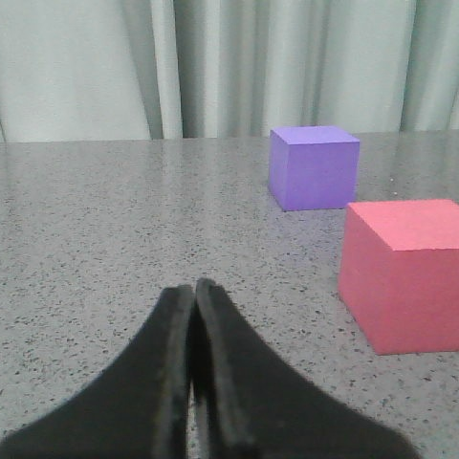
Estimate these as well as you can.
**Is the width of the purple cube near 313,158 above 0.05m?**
Yes.

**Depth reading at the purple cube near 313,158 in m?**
0.39m.

